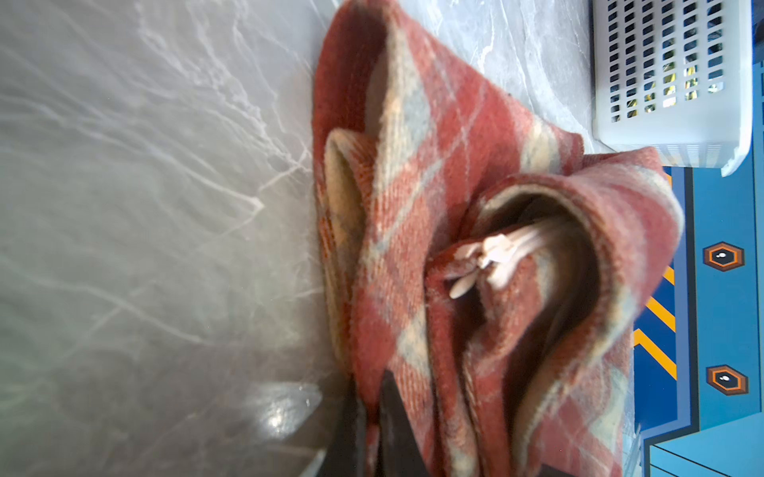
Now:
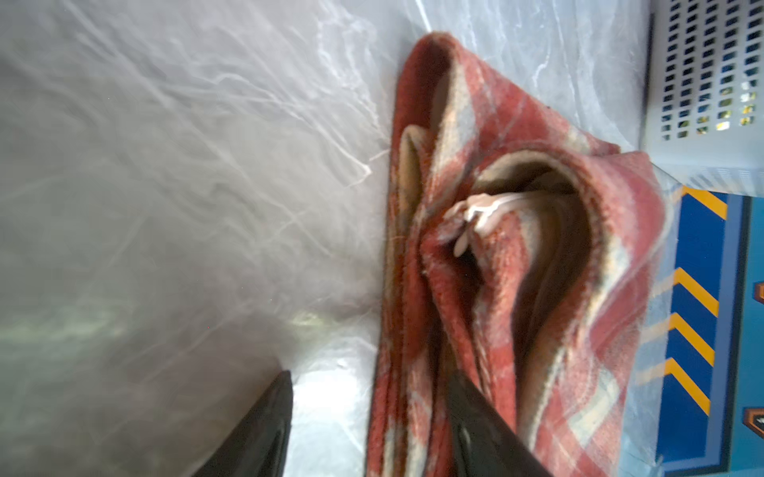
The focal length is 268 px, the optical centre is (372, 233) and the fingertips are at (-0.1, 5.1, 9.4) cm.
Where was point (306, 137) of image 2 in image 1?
[130, 169]
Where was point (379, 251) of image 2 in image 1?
[294, 314]
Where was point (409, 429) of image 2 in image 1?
out of view
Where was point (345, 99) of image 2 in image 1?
[203, 105]
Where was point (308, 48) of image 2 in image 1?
[117, 26]
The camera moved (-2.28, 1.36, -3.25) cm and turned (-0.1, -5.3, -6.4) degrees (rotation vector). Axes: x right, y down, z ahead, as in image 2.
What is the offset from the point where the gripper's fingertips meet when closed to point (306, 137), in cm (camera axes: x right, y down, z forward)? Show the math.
In image 1: (130, 169)
Lens distortion: small
Without the rotation = (130, 169) rotated by (0.1, 5.3, 6.4) degrees = (179, 150)
Shift in x = 179 − 306 = -127 px
Pixels from centre = 179 − 372 = -193 px
Depth = (focal length × move right − pixels from centre × move ahead) / shift = (268 × (-2.28) − (-193) × (-3.25)) / (-127) = (-611.04 − 627.25) / (-127) = -1238.29 / (-127) = 9.8 cm
Right of the camera ≈ -2.4 cm
Down from the camera ≈ -3.3 cm
Offset = (right, down, depth) − fingertips = (-2.4, -3.3, 9.8) − (-0.1, 5.1, 9.4) = (-2.3, -8.4, 0.4) cm
Between the fingers? no
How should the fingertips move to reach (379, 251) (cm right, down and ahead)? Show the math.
In image 1: (294, 314)
Lens distortion: small
Without the rotation = (294, 314) rotated by (0.1, 5.3, 6.4) degrees = (312, 304)
Shift in x = 312 − 379 = -67 px
Pixels from centre = 312 − 372 = -60 px
Depth = (focal length × move right − pixels from centre × move ahead) / shift = (268 × (-2.28) − (-60) × (-3.25)) / (-67) = (-611.04 − 195) / (-67) = -806.04 / (-67) = 12.0 cm
Right of the camera = (x − centre x) × depth / focal length = (379 − 372) × 12.0 / 268 = 0.3 cm
Down from the camera = (y − centre y) × depth / focal length = (251 − 233) × 12.0 / 268 = 0.8 cm
Offset = (right, down, depth) − fingertips = (0.3, 0.8, 12.0) − (-0.1, 5.1, 9.4) = (0.4, -4.3, 2.6) cm
Between the fingers? no
